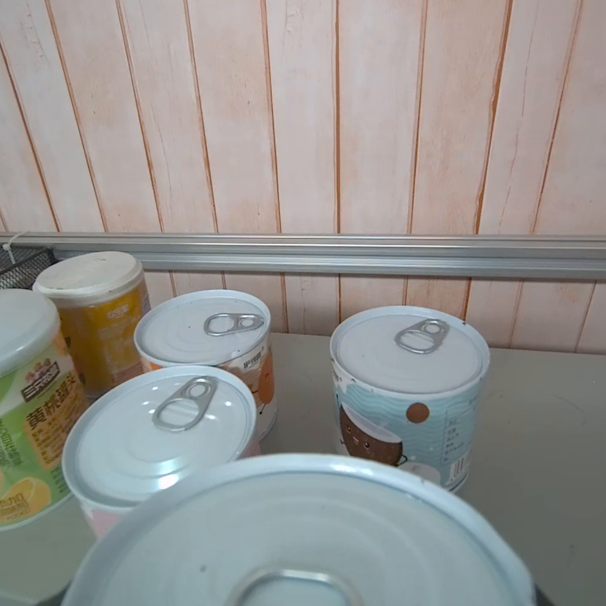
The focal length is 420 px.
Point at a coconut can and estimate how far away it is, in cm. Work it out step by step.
Pixel: (410, 357)
Edge pixels: (333, 378), (477, 407)
Size in pixels = √((477 − 333)² + (407 − 378)²) = 147 px
Physical size ≈ 6.4 cm
Depth = focal length × physical size / size in pixels = 420 × 6.4 / 147 = 18.3 cm
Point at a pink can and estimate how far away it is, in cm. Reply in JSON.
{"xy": [169, 424], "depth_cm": 17.0}
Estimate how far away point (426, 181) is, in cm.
41.0
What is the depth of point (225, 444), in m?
0.158
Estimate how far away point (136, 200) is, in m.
0.482
